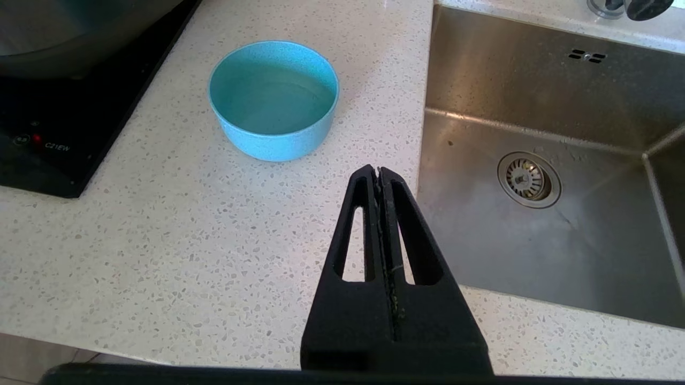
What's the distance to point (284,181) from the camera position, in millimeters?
305
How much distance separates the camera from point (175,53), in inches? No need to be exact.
14
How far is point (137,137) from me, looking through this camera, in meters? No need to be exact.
0.32
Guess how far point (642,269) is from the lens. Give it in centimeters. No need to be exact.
44
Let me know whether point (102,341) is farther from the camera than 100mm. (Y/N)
Y
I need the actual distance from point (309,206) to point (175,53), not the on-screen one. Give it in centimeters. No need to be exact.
23
